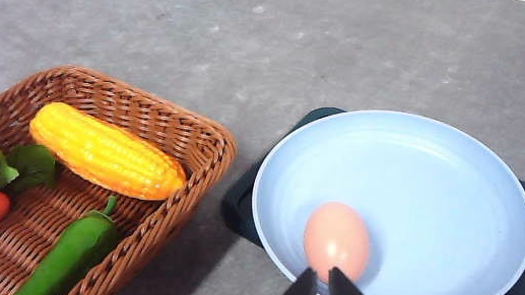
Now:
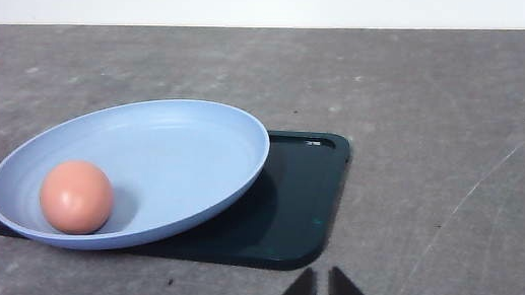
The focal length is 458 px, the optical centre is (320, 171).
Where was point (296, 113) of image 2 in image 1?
out of view
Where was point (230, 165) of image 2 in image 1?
[476, 227]
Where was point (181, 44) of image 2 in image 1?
[406, 2]
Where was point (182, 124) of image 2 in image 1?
[421, 146]
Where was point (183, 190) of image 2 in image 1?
[425, 245]
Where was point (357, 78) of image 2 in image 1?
out of view
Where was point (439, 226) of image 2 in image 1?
out of view
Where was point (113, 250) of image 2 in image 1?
out of view
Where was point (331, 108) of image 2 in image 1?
out of view
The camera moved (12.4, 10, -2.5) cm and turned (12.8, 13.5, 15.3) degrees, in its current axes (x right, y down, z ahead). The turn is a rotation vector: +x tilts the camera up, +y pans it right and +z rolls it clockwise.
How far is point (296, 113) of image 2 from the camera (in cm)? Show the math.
Match in image 1: out of view, so can't triangulate
Depth by eye ≈ 46.9 cm
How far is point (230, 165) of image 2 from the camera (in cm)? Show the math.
Match in image 1: (476, 227)
Lens distortion: small
With the camera's turn undone = (476, 227) rotated by (-12.8, -13.5, -15.3) degrees = (390, 299)
Parallax in x = 390 - 230 = 160 px
Pixels from centre = 390 - 320 = 70 px
Depth = (focal length * move right - pixels from centre * move ahead) / parallax = (458 * 12.4 - 70 * (-2.5)) / 160 = (5679.2 - (-175)) / 160 = 5854.2 / 160 = 36.6 cm
